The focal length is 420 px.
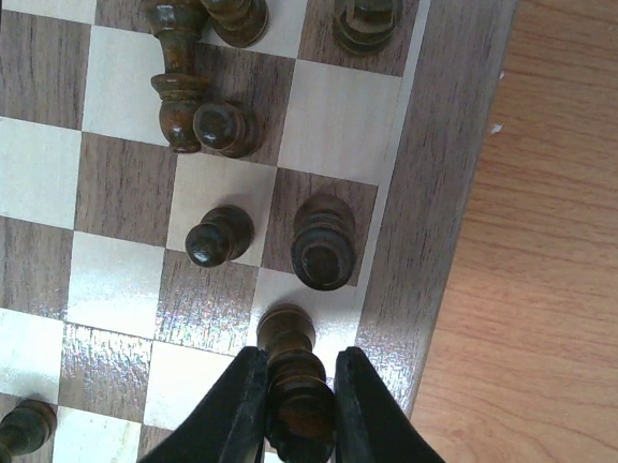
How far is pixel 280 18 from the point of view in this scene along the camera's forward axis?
11.4 centimetres

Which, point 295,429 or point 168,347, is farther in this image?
point 168,347

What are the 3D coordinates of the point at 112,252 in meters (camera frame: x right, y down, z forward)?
(-0.061, 0.007, 0.129)

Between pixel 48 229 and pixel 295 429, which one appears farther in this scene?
pixel 48 229

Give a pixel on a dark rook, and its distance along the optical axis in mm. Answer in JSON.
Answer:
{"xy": [323, 242], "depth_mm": 78}

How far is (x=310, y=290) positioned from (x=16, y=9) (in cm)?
11.9

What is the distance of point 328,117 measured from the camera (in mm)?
118

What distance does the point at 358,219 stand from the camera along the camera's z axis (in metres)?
0.123

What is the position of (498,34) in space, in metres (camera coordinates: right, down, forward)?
(0.051, -0.053, 0.112)

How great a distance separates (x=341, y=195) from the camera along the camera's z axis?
12.2 centimetres

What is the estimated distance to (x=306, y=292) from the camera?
0.128 m

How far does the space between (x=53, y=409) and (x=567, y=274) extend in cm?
18.2

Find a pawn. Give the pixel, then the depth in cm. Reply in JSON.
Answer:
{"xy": [218, 236], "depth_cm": 10.0}

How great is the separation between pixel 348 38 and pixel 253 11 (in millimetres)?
25

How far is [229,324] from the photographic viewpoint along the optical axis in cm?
13.1

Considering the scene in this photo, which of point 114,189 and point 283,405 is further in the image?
point 114,189

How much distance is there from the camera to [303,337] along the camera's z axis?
11.4 centimetres

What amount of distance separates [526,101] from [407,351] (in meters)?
0.090

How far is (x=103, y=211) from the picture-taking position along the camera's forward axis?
12.6 cm
